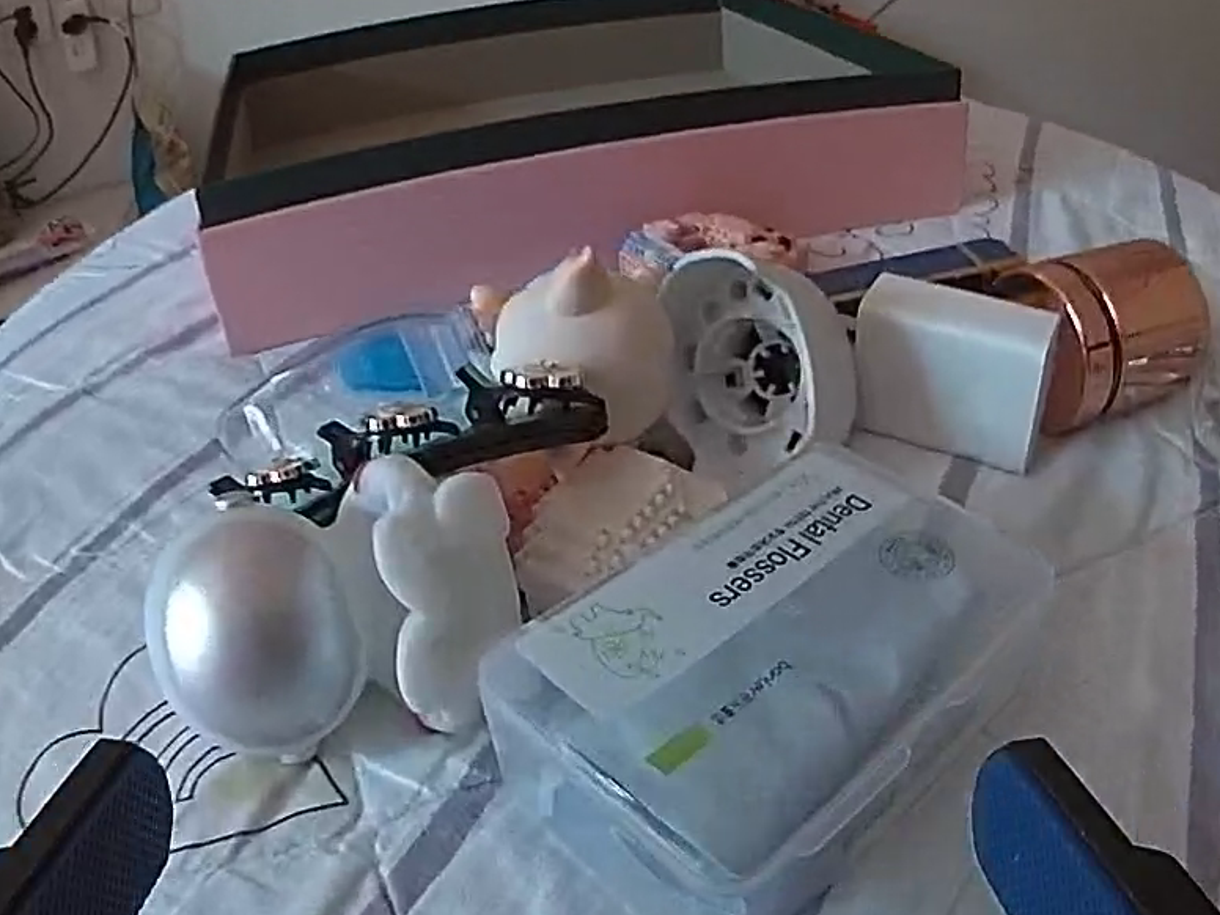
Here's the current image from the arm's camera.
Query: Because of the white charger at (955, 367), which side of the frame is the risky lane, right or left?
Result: Right.
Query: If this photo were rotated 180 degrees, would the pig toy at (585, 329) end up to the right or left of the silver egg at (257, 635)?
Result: Left.
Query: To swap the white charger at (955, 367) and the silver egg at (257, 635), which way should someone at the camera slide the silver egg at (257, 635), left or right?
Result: Right.
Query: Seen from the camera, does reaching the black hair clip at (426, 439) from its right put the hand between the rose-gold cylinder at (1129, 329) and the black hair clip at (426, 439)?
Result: Yes.
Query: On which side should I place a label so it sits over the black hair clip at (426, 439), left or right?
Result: Left.
